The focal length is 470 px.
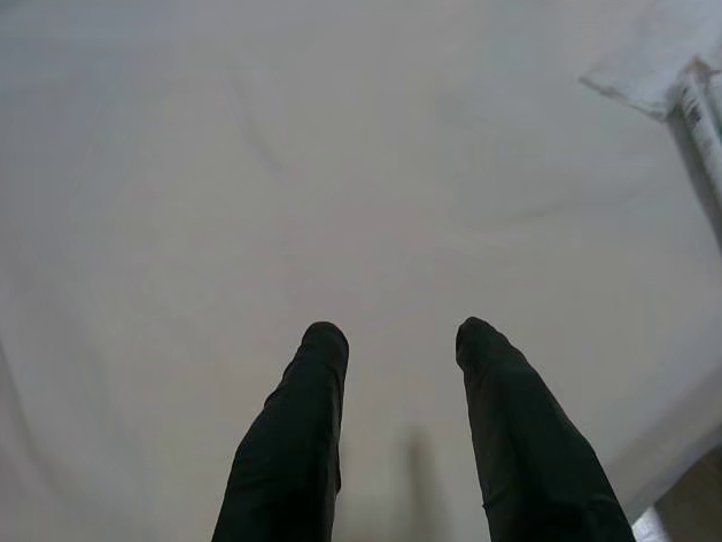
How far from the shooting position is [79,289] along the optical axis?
32.0 cm

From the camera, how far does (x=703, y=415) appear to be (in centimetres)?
18.0

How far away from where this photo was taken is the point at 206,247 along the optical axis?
0.301m

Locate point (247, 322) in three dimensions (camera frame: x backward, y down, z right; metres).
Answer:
(-0.260, 0.028, -0.062)

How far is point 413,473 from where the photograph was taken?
19.4cm

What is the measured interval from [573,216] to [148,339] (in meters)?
0.244

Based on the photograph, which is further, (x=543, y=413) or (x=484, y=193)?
(x=484, y=193)

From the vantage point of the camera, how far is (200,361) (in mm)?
257

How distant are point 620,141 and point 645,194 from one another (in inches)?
1.41

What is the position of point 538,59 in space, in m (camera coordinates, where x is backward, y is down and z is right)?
(-0.291, -0.133, 0.112)

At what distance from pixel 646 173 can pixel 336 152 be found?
0.178 m

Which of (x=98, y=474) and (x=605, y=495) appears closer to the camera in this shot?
(x=605, y=495)

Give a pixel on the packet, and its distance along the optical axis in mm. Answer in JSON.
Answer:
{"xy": [708, 124], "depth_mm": 232}

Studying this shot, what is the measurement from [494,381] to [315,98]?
0.308 m

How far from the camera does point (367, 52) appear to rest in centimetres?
35.2

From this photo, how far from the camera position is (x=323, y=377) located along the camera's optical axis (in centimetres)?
8.0

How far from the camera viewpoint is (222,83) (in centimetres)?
39.6
